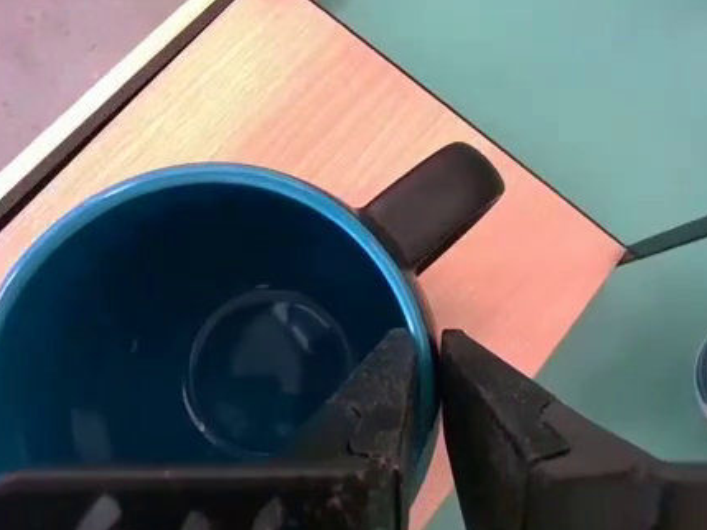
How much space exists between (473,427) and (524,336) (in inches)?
5.55

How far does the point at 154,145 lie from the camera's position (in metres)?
0.216

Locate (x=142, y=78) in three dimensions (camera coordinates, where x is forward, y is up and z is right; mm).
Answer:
(246, 86, -96)

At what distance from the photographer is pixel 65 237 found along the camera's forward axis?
105 millimetres

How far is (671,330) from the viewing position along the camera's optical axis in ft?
0.830

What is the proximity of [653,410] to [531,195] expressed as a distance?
125 millimetres

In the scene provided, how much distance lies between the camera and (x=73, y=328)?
0.397 feet

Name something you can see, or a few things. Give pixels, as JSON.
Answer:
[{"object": "dark navy mug", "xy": [191, 336]}, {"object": "handle", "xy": [434, 201]}]

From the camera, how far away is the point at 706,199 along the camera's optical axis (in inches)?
10.34

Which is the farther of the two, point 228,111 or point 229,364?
point 228,111

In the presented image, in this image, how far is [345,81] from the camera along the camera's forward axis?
22.2 centimetres

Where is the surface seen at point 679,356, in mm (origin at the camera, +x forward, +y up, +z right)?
(251, -45, 159)

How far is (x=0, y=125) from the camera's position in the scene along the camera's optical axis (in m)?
1.120

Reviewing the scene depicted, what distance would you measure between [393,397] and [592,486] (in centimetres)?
3.4

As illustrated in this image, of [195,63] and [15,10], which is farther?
[15,10]

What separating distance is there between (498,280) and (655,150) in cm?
13.0

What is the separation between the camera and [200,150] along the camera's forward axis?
21.7 centimetres

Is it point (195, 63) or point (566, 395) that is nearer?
point (195, 63)
